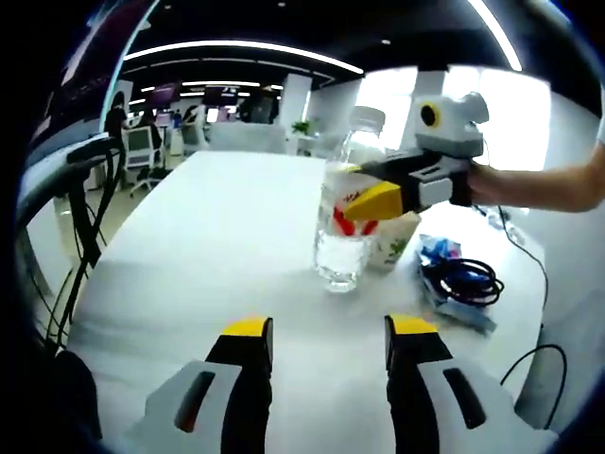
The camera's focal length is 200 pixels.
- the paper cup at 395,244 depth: 23.5 cm
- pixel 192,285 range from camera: 16.9 cm
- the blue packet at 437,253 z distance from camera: 27.7 cm
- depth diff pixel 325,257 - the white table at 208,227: -7.0 cm
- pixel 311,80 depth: 435.8 cm
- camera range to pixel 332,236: 18.2 cm
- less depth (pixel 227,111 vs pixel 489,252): Pixel 489,252
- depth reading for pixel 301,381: 11.7 cm
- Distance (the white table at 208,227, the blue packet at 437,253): 35.2 cm
